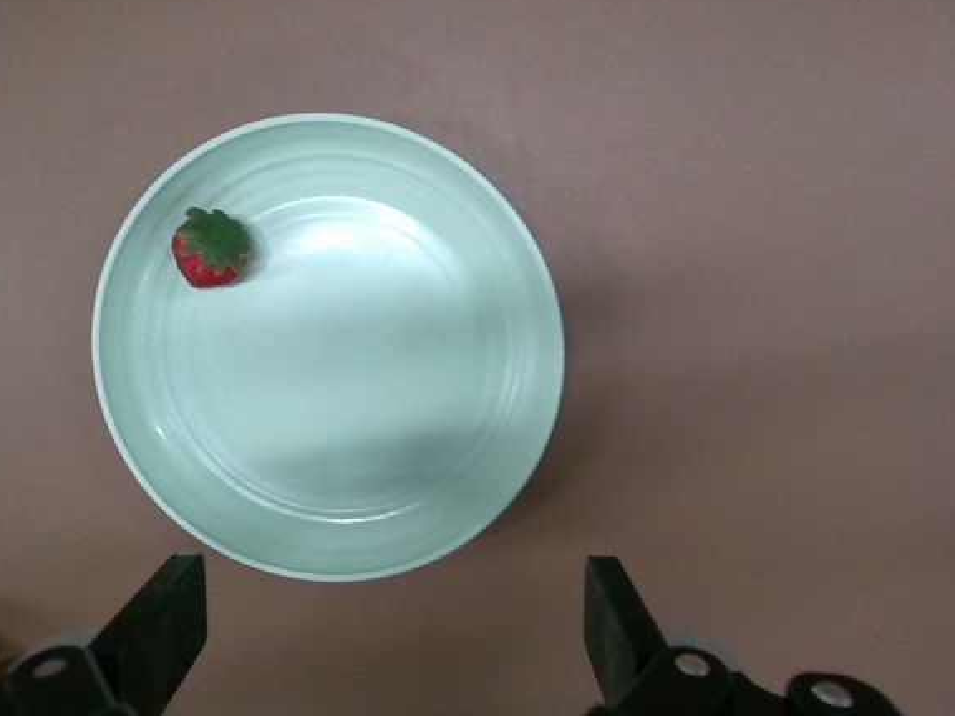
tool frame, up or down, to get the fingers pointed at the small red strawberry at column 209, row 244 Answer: The gripper should go up.
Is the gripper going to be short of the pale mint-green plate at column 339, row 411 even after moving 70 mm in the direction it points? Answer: Yes.
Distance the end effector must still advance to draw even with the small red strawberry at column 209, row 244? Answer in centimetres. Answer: The small red strawberry at column 209, row 244: 10.4 cm.
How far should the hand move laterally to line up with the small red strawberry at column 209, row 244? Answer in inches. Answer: From here, 3.2 in to the left.
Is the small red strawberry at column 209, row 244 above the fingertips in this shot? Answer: Yes.
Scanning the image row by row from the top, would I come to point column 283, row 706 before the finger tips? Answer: No.
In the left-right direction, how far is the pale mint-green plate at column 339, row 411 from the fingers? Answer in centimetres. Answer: Just about 3.5 cm to the left.
